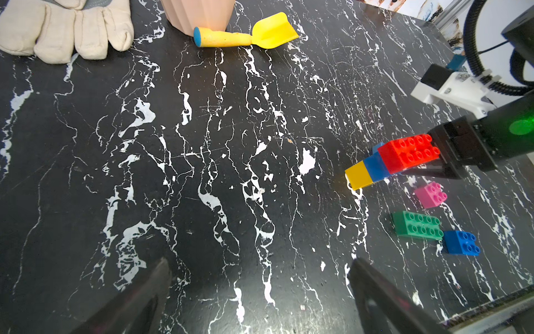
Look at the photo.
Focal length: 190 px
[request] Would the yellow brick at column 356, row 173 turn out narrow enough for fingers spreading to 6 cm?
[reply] Yes.
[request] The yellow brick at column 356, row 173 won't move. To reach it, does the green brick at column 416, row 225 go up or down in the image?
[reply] Up.
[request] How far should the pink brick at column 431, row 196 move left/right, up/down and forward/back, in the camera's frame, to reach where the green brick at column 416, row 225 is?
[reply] Left 5 cm; down 3 cm; back 3 cm.
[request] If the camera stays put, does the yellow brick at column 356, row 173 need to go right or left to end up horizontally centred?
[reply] Left.
